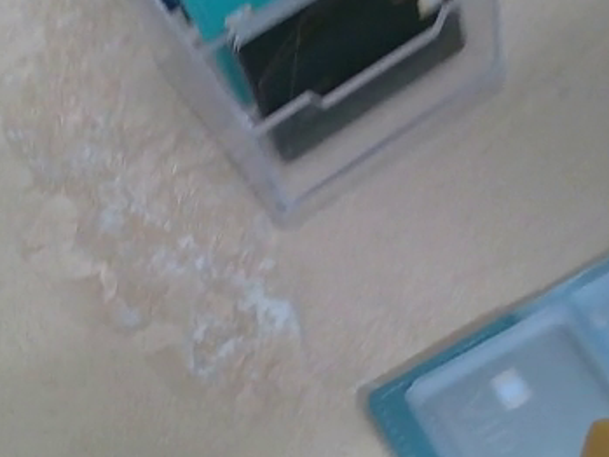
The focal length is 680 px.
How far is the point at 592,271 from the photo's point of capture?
24.4 centimetres

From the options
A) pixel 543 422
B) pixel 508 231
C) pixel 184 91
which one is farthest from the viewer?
pixel 184 91

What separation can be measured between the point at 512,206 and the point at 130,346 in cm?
14.6

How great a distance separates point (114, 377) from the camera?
9.25 inches

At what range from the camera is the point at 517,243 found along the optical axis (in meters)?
0.249

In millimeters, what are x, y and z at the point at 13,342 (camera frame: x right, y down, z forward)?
(-106, 42, 240)

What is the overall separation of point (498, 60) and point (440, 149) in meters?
0.046

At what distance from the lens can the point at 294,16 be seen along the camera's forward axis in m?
0.222

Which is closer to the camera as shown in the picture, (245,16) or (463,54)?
(245,16)

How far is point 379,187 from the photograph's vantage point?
0.848ft

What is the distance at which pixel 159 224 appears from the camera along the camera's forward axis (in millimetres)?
255

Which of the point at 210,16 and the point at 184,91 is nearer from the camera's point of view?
the point at 210,16

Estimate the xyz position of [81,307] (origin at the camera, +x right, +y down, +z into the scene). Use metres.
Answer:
(-0.082, 0.029, 0.244)

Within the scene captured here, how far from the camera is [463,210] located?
0.255 m

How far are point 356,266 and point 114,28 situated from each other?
14.9cm

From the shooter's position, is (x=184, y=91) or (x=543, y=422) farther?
(x=184, y=91)

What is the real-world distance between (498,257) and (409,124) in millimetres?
60

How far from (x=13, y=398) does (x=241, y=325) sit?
0.279 ft

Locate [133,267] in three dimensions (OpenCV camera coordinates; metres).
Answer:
(-0.064, 0.015, 0.249)

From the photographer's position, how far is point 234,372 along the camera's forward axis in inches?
9.25

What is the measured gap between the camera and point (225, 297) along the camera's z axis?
24.4 centimetres

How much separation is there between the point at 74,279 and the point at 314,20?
12.8 cm

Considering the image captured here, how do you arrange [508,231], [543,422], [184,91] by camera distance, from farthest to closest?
[184,91]
[508,231]
[543,422]
